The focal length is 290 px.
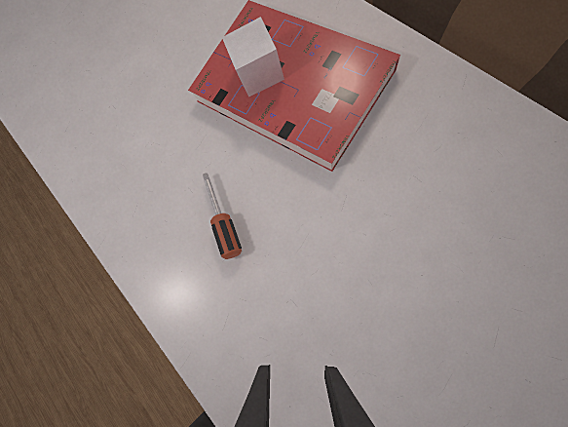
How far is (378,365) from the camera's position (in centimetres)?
30.3

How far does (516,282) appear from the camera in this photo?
0.298 meters

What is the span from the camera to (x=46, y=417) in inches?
47.04

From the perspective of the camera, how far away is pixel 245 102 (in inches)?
14.58

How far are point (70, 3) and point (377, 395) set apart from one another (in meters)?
0.776

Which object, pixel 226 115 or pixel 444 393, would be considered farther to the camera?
pixel 226 115

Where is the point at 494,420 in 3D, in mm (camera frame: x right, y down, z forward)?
(200, 197, 276)

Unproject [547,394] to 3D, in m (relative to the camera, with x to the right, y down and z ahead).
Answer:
(0.246, 0.169, 0.273)

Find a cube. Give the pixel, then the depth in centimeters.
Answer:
[254,57], 32.2 centimeters

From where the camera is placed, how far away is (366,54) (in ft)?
1.161

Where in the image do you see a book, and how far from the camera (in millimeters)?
(308,89), 358 millimeters

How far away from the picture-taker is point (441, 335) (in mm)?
299

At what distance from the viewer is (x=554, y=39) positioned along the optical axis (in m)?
0.432

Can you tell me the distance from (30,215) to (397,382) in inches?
72.68

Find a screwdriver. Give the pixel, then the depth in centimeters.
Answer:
(222, 226), 33.9 centimeters

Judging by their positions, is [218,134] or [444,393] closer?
[444,393]

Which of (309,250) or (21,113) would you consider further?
(21,113)

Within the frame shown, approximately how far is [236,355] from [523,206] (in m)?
0.354

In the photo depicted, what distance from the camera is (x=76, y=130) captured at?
448mm

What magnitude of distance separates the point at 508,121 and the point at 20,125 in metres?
0.711
